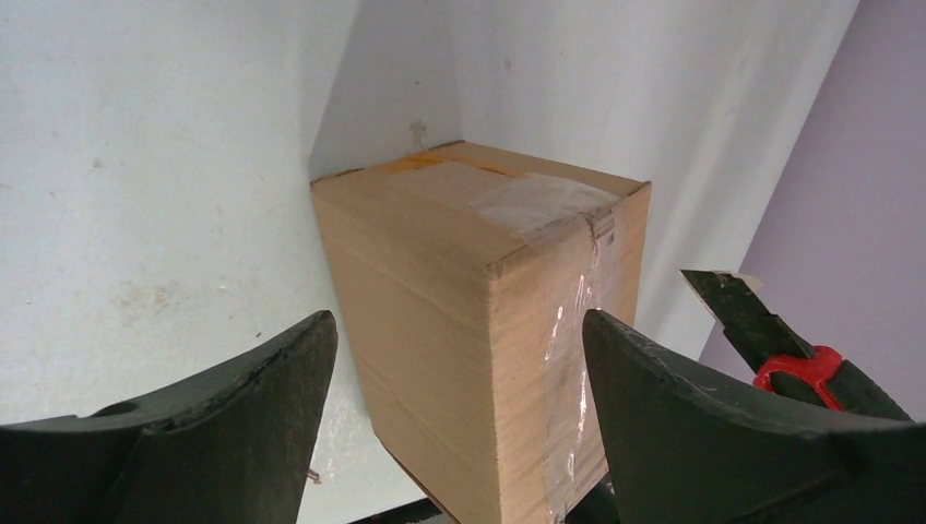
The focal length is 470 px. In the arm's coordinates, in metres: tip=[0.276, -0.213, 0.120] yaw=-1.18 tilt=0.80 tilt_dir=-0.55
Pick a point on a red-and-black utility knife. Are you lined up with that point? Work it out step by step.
Red-and-black utility knife: at (805, 371)
Going straight down, the gripper lands at: (428, 299)
Offset right in the image ~ 0.055 m
Offset up in the image ~ -0.001 m
Image right, in the arm's axes = (cos(yaw), sin(yaw)) = (cos(-1.18), sin(-1.18)) = (0.381, -0.925)
Image up, in the arm's axes = (-sin(yaw), cos(yaw)) = (0.925, 0.381)
Move = offset right * image right + offset up * image up = 0.055 * (0.381, -0.925) + (-0.001) * (0.925, 0.381) = (0.020, -0.051) m
New position = tip + move = (0.276, -0.213) + (0.020, -0.051) = (0.296, -0.264) m
Length of the move = sqrt(0.020**2 + (-0.051)**2) = 0.055 m
Lined up (within 0.02 m)? 0.055 >= 0.02, so no
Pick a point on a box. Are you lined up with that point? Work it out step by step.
Box: at (484, 237)
Going straight down, the gripper lands at: (428, 299)
Offset right in the image ~ 0.016 m
Offset up in the image ~ 0.021 m
Image right, in the arm's axes = (cos(yaw), sin(yaw)) = (cos(-1.18), sin(-1.18)) = (0.381, -0.925)
Image up, in the arm's axes = (-sin(yaw), cos(yaw)) = (0.925, 0.381)
Move = offset right * image right + offset up * image up = 0.016 * (0.381, -0.925) + 0.021 * (0.925, 0.381) = (0.026, -0.007) m
New position = tip + move = (0.276, -0.213) + (0.026, -0.007) = (0.302, -0.220) m
Length of the move = sqrt(0.026**2 + (-0.007)**2) = 0.027 m
Lined up (within 0.02 m)? 0.027 >= 0.02, so no
